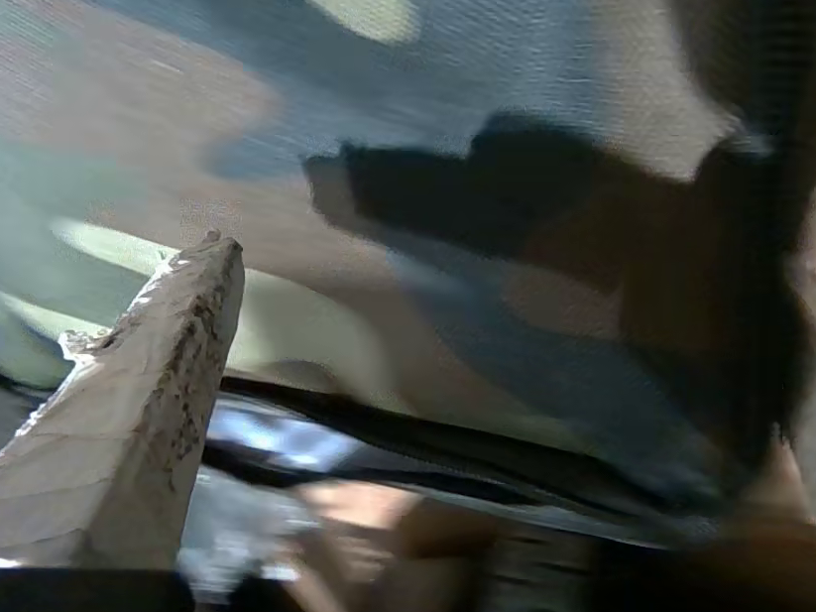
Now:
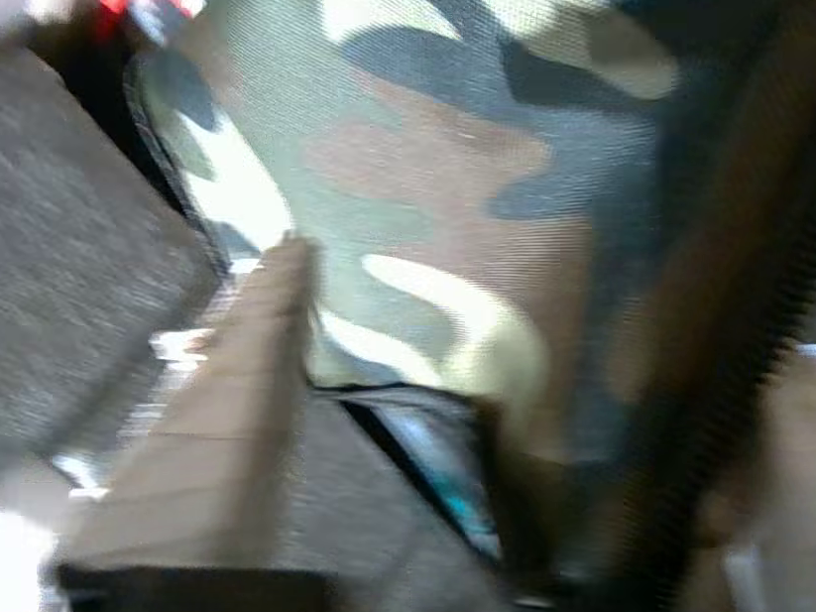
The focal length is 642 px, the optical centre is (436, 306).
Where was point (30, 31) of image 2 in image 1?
out of view
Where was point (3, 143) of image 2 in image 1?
out of view
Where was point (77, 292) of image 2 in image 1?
out of view
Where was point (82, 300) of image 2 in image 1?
out of view
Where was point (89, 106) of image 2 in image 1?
out of view
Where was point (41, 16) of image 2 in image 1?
out of view
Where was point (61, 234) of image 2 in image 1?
out of view
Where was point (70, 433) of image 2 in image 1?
out of view
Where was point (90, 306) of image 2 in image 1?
out of view
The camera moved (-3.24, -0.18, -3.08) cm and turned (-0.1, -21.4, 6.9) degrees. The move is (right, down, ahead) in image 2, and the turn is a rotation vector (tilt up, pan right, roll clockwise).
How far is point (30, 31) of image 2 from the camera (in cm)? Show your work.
Same point in image 1: out of view, so can't triangulate
Estimated depth ≈ 52.8 cm
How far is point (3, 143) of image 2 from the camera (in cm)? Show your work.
Same point in image 1: out of view, so can't triangulate
Estimated depth ≈ 49.5 cm
